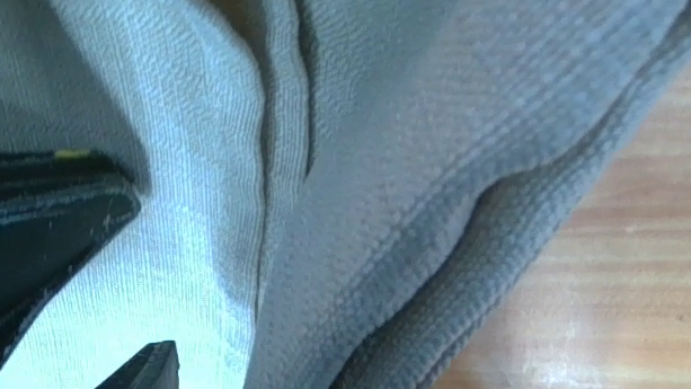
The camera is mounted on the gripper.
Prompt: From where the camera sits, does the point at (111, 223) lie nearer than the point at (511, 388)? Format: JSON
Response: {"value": true}

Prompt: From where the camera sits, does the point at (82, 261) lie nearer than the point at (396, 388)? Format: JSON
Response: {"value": false}

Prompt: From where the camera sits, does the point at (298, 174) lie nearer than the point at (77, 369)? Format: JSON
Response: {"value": true}

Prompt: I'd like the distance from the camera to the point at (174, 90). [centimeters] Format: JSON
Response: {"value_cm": 14}

